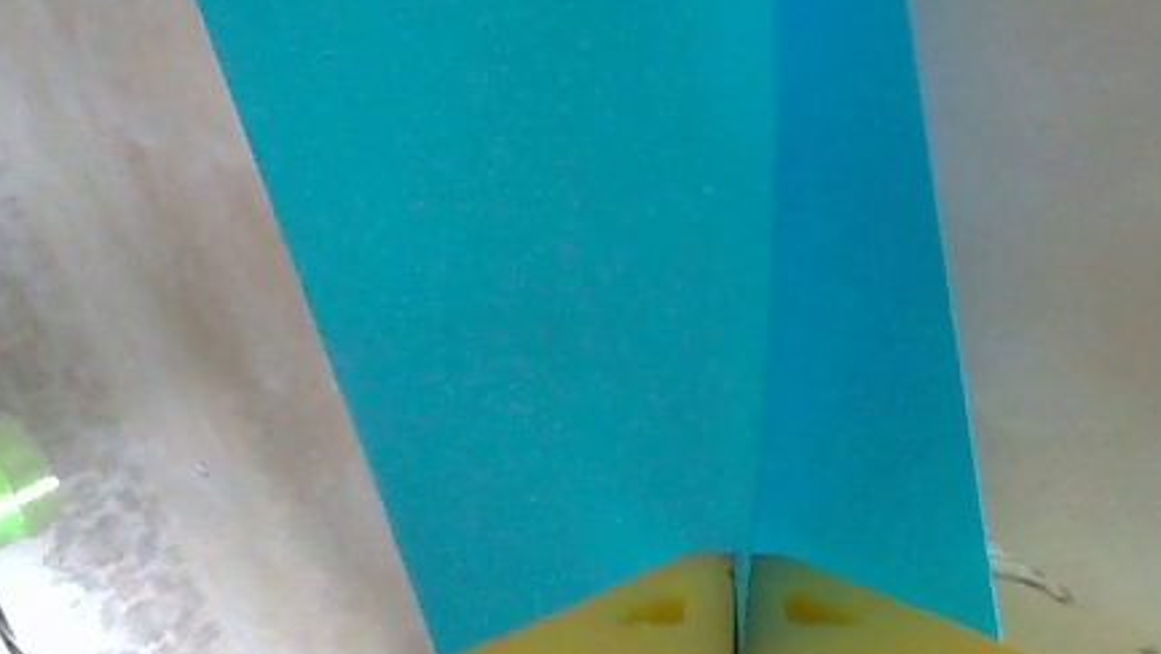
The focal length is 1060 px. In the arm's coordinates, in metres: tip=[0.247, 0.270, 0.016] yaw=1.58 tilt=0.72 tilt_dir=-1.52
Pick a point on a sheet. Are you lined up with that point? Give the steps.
Sheet: pixel (540, 121)
Going straight down, the gripper lands at: (778, 567)
Error right in the picture ≈ -0.028 m
Error up in the picture ≈ 0.038 m
Picture right, in the arm's axes = (cos(yaw), sin(yaw)) = (cos(1.58), sin(1.58)) = (-0.009, 1.000)
Picture up, in the arm's axes = (-sin(yaw), cos(yaw)) = (-1.000, -0.009)
Move = error right × picture right + error up × picture up = -0.028 × (-0.009, 1.000) + 0.038 × (-1.000, -0.009) = (-0.038, -0.028) m
Target = tip + move = (0.247, 0.270) + (-0.038, -0.028) = (0.209, 0.242) m
Length of the move = √((-0.038)² + (-0.028)²) = 0.047 m
Lined up (within 0.02 m)? 0.047 ≥ 0.02, so no
